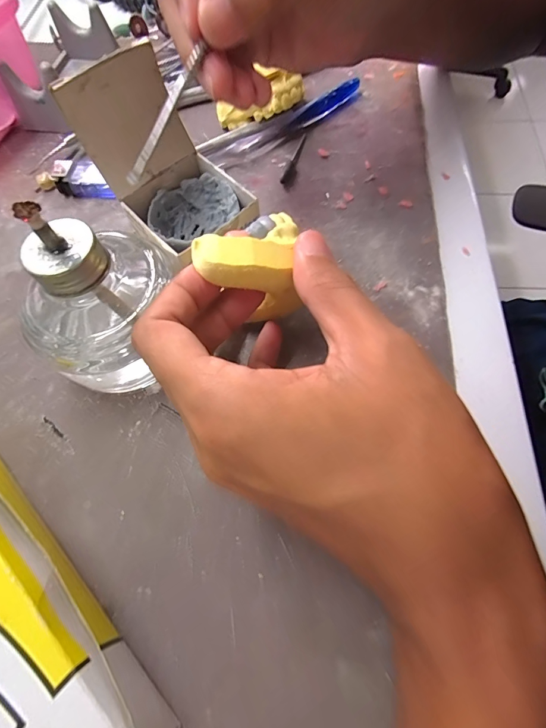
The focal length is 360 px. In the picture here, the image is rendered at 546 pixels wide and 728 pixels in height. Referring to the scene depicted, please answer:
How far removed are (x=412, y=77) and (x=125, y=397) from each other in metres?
0.320

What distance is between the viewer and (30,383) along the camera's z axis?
0.190 meters

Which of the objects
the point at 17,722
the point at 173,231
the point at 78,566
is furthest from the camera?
the point at 173,231

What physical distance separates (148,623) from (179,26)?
9.40 inches

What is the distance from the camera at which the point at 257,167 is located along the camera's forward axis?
0.248 m

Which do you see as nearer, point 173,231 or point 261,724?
point 261,724

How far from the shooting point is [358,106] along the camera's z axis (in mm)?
269

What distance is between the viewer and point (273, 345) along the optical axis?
0.576ft

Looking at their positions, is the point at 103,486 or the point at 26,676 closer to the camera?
the point at 26,676

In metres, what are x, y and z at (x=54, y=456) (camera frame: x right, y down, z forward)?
(-0.106, 0.045, 0.173)

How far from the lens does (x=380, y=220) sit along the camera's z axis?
0.221 m

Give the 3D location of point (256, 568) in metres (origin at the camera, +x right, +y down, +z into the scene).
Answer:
(-0.007, 0.085, 0.148)

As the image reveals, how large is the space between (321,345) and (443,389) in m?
0.090

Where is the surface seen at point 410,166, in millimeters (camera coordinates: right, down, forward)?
(91, -131, 238)

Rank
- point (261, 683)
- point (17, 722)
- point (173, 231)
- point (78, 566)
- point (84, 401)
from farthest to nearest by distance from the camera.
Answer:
point (173, 231) > point (84, 401) > point (78, 566) > point (261, 683) > point (17, 722)

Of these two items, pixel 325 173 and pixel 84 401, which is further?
pixel 325 173

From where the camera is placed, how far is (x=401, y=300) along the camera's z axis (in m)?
0.198

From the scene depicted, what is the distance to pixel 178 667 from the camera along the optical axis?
0.137 m

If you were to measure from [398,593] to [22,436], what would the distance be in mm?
180

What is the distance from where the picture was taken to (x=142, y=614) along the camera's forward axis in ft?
0.475

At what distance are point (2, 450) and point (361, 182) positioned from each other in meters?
0.257

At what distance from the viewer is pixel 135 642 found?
14.1cm

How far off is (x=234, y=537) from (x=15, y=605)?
0.078 metres
